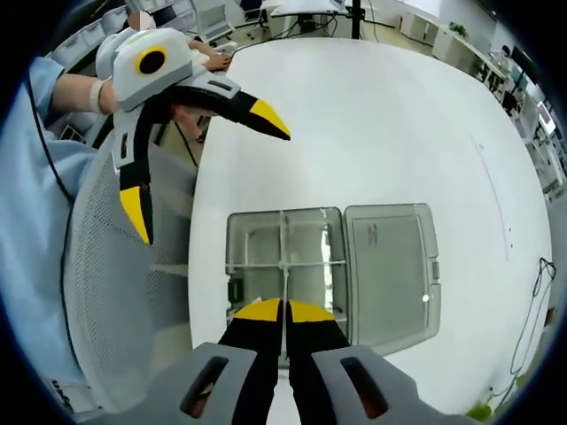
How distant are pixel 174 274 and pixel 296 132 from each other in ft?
0.962

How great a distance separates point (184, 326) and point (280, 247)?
0.222 meters

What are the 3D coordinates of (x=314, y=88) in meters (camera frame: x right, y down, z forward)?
(0.057, -0.248, 0.299)

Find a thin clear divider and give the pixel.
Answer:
(285, 281)

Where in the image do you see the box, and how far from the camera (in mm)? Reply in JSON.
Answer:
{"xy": [258, 243], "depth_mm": 223}

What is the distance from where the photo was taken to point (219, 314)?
0.202 meters

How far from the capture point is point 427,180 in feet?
0.716

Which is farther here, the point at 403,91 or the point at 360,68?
the point at 360,68

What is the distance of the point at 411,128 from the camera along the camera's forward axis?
249mm

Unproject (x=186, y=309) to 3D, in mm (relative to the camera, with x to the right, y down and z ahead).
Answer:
(-163, 154, 255)

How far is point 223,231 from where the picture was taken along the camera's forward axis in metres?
0.235

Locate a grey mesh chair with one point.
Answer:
(116, 292)

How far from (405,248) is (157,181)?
0.331m

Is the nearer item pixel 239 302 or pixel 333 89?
pixel 239 302

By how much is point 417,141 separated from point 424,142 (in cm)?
1.7

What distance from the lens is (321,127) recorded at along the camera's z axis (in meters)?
0.266

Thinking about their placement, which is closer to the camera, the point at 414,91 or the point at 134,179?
the point at 134,179

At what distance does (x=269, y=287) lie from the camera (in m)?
0.206

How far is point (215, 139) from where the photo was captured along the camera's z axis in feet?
0.942

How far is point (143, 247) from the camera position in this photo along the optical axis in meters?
0.213
